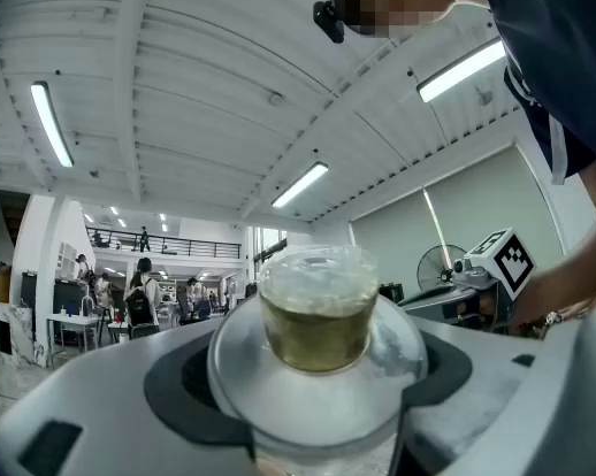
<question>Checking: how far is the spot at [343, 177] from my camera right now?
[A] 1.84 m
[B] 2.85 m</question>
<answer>B</answer>
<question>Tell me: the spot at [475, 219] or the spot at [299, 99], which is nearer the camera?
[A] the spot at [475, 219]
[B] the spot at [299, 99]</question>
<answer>B</answer>
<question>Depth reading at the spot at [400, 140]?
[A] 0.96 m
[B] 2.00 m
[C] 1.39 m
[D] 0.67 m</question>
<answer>B</answer>
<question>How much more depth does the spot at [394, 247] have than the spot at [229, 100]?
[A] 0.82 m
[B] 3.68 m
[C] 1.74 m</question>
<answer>C</answer>
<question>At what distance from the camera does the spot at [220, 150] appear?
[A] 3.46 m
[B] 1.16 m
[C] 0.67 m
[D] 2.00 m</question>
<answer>D</answer>
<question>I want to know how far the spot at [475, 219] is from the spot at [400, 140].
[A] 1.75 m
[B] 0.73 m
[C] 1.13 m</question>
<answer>A</answer>
